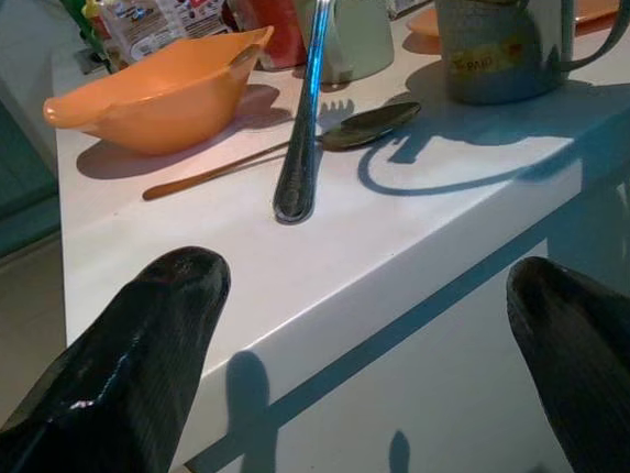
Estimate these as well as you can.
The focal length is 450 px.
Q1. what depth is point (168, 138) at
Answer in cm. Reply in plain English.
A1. Roughly 34.1 cm from the viewpoint.

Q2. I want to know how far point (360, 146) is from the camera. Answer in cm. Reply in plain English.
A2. 27.7 cm from the camera.

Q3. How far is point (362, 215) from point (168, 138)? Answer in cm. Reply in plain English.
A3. It's about 19.3 cm.

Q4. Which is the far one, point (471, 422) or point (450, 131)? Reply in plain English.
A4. It's point (471, 422).

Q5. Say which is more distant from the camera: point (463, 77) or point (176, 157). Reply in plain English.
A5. Point (176, 157) is the farther one.

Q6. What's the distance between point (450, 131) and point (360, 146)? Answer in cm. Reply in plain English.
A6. About 5.4 cm.

